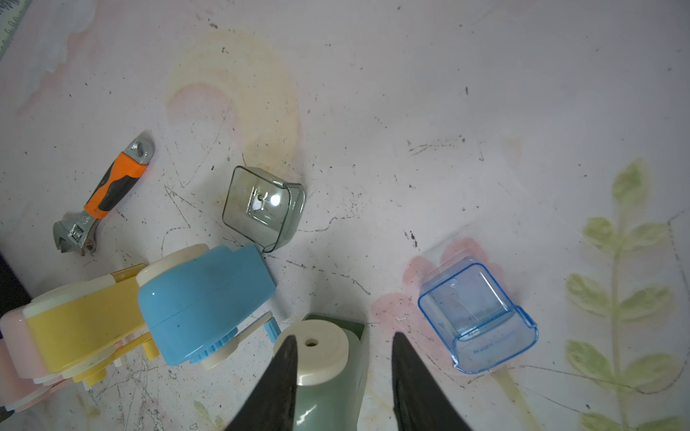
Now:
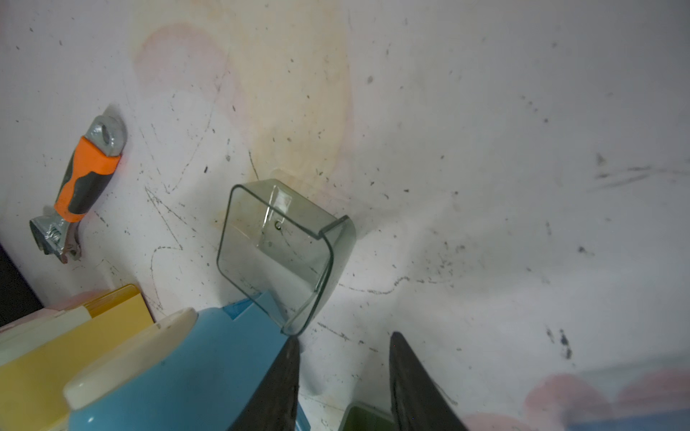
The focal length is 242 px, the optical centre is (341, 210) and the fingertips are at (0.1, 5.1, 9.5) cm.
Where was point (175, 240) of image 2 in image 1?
[185, 221]
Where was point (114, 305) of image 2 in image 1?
[132, 275]
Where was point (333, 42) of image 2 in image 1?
[289, 93]
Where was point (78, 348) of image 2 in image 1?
[107, 303]
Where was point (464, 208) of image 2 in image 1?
[358, 173]
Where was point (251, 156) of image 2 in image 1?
[243, 156]
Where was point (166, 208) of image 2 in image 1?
[180, 198]
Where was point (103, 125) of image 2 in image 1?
[139, 143]
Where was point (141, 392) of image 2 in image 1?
[183, 273]
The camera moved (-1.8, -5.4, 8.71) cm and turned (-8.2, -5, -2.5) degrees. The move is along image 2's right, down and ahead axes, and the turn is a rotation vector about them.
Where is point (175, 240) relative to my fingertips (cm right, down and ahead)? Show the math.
Match in image 1: (185, 221)
Lens distortion: small
Corrected for the turn = (185, 221) rotated by (8.2, 5, 2.5) degrees = (213, 181)
Disparity in y = 181 − 240 = -59 px
Pixels from centre = 181 − 210 = -29 px
Depth = (focal length × move down − pixels from centre × move ahead) ÷ disparity = (242 × (-5.4) − (-29) × 8.71) ÷ (-59) = (-1306.8 − (-252.59)) ÷ (-59) = -1054.21 ÷ (-59) = 17.9 cm
Right of the camera = (x − centre x) × depth ÷ focal length = (175 − 341) × 17.9 ÷ 242 = -12.3 cm
Down from the camera = (y − centre y) × depth ÷ focal length = (240 − 210) × 17.9 ÷ 242 = 2.2 cm
Offset = (right, down, depth) − fingertips = (-12.3, 2.2, 17.9) − (0.1, 5.1, 9.5) = (-12.4, -2.9, 8.4) cm
Is that point where the fingertips would close? no
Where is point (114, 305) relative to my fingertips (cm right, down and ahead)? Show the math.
Match in image 1: (132, 275)
Lens distortion: small
Corrected for the turn = (132, 275) rotated by (8.2, 5, 2.5) degrees = (169, 228)
Disparity in y = 228 − 305 = -77 px
Pixels from centre = 228 − 210 = 18 px
Depth = (focal length × move down − pixels from centre × move ahead) ÷ disparity = (242 × (-5.4) − 18 × 8.71) ÷ (-77) = (-1306.8 − 156.78) ÷ (-77) = -1463.58 ÷ (-77) = 19.0 cm
Right of the camera ≈ -17.8 cm
Down from the camera ≈ 7.0 cm
Offset = (right, down, depth) − fingertips = (-17.8, 7.0, 19.0) − (0.1, 5.1, 9.5) = (-17.9, 1.9, 9.5) cm
Is that point where the fingertips would close? no
